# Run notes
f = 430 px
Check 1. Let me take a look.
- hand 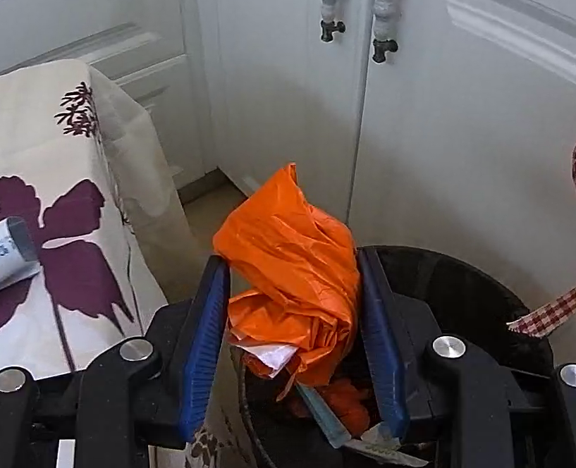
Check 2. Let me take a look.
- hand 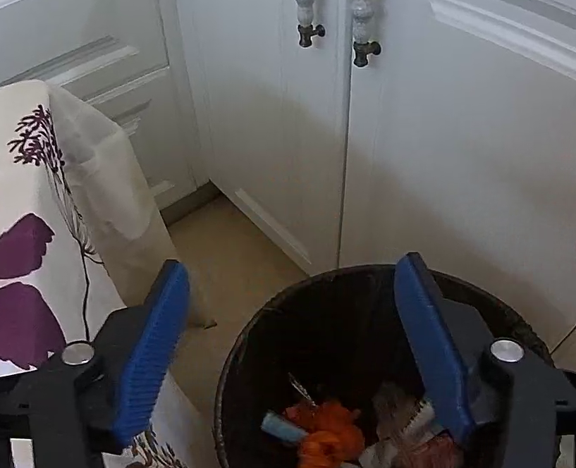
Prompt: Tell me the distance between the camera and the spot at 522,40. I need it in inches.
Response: 10.6in

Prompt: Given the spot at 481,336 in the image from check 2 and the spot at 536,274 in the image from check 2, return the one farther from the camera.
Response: the spot at 536,274 in the image from check 2

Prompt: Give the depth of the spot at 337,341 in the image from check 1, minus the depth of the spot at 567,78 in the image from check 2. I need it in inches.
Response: -5.8in

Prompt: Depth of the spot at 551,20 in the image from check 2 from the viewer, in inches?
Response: 9.5in

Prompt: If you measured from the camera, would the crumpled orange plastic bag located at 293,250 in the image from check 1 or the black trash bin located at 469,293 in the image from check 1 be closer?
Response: the crumpled orange plastic bag

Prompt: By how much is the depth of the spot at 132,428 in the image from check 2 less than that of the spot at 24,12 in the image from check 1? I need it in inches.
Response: 16.9in

